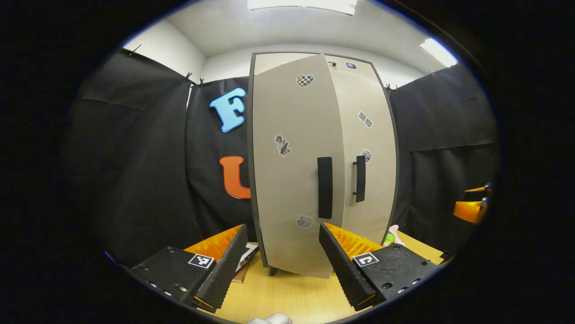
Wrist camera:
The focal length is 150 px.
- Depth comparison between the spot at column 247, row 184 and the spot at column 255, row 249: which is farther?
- The spot at column 247, row 184
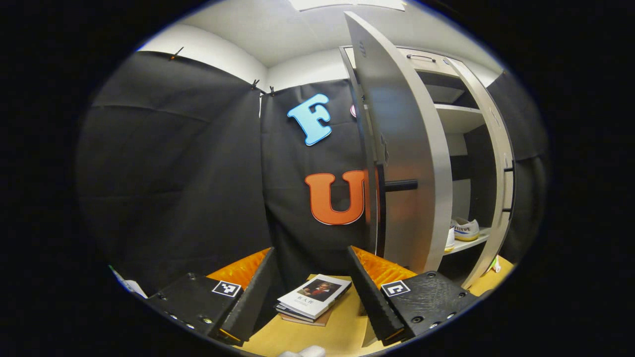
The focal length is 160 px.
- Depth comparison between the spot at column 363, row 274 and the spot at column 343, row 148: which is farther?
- The spot at column 343, row 148
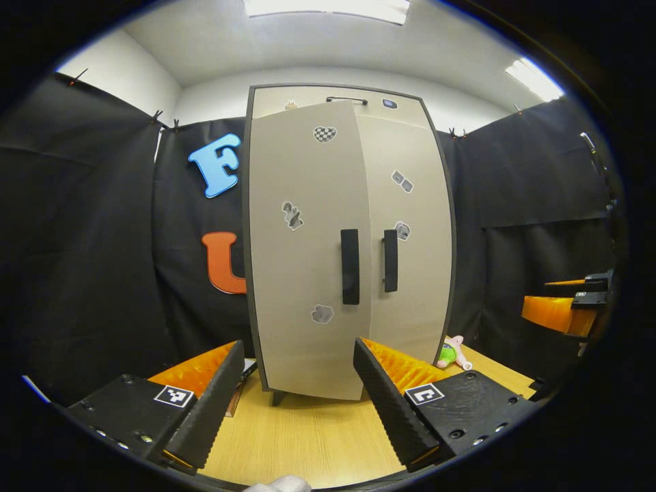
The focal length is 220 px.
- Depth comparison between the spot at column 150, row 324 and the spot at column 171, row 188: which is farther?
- The spot at column 171, row 188
